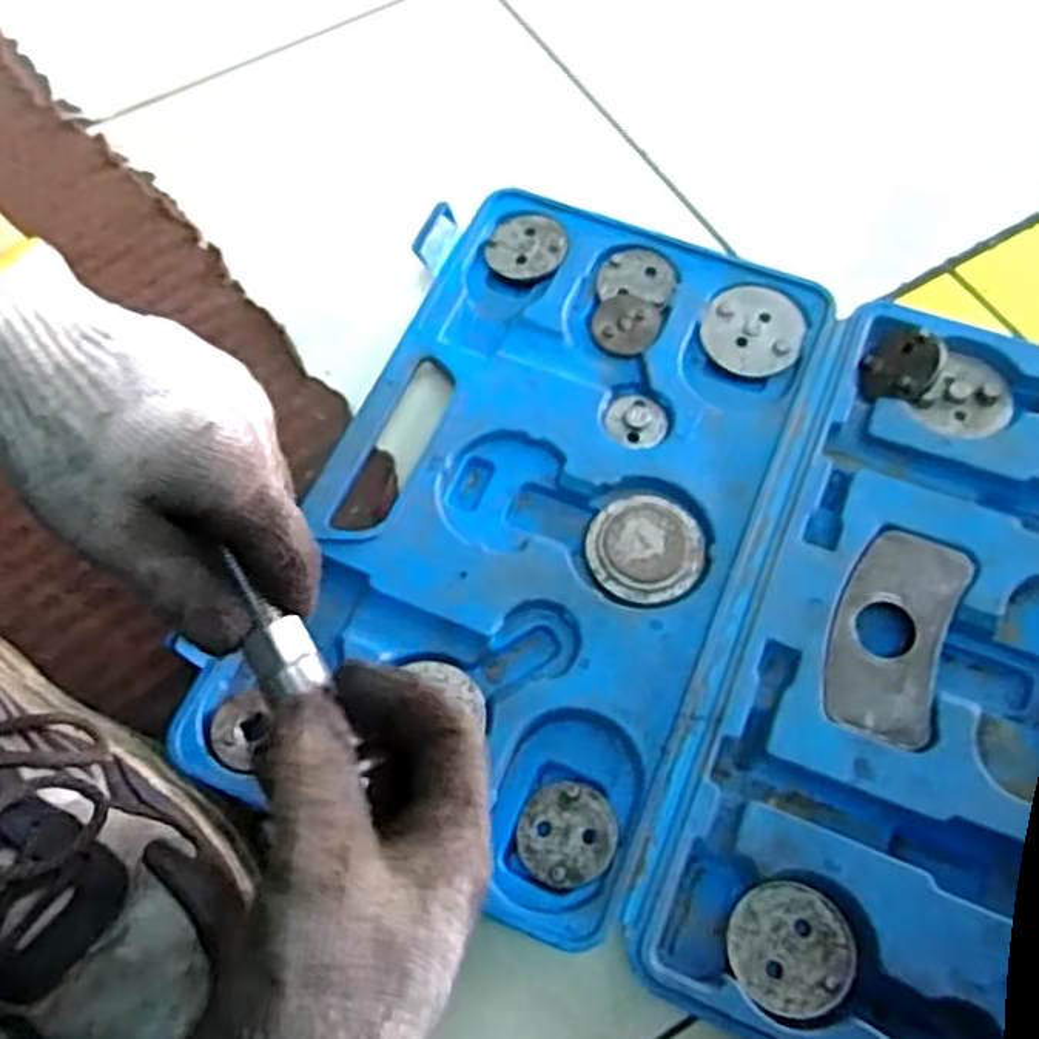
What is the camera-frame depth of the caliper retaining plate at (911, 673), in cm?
41.4
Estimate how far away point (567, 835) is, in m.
0.387
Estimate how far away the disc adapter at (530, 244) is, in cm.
52.8
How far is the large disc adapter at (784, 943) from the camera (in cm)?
37.3
